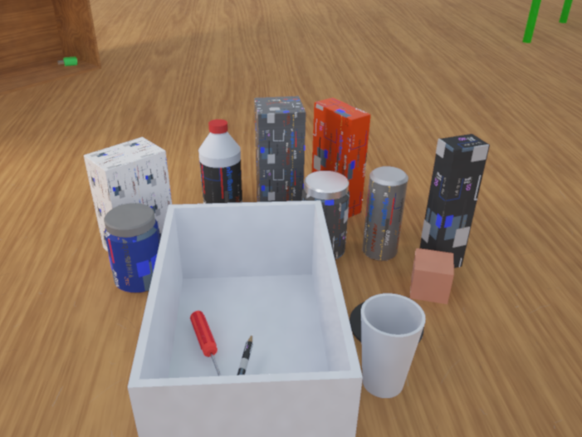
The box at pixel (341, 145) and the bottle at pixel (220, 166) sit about 19.4cm from each other.
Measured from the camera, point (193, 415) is 47.9cm away.
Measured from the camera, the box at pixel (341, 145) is 84.8cm away.
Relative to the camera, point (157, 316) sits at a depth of 55.6cm.
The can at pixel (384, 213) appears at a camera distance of 76.0cm.
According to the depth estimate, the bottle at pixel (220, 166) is 86.0cm from the camera.
